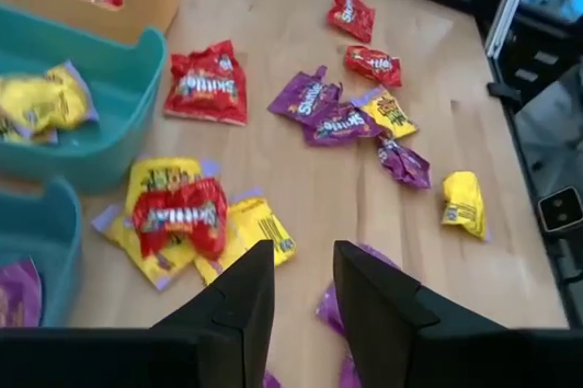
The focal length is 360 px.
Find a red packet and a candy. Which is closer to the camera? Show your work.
Red packet: pixel (378, 66), depth ≈ 46.1 cm
Candy: pixel (207, 88), depth ≈ 35.5 cm
Depths: 35.5 < 46.1
Answer: candy
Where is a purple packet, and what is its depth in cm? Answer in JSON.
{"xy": [308, 98], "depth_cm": 39.7}
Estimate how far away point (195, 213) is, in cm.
26.6
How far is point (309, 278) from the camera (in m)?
0.305
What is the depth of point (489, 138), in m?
0.472
